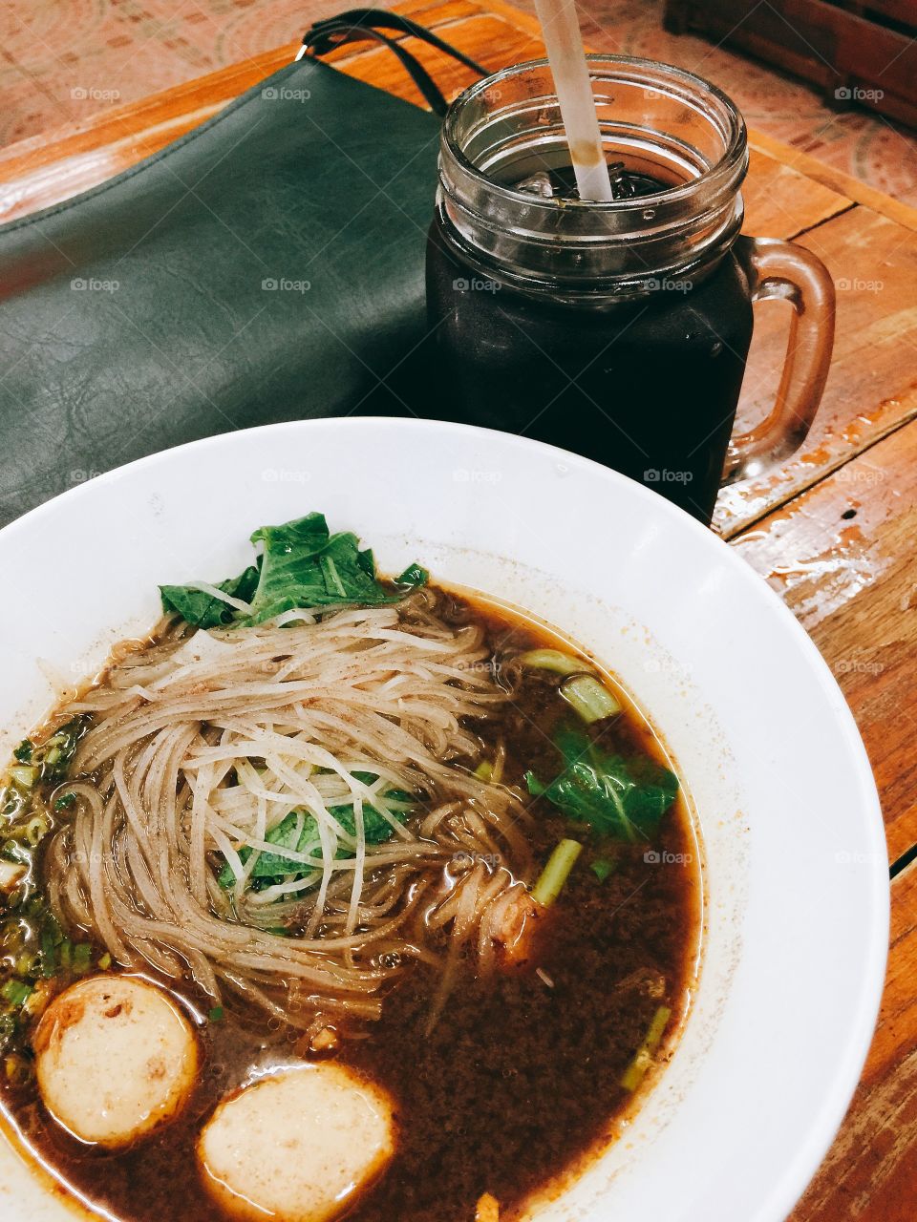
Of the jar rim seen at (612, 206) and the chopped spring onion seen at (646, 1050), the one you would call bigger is the jar rim.
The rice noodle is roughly 10.6 cm across.
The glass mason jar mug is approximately 10.9 cm in width.
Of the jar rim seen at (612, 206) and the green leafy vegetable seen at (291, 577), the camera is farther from the green leafy vegetable.
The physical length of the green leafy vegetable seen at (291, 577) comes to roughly 6.4 cm.
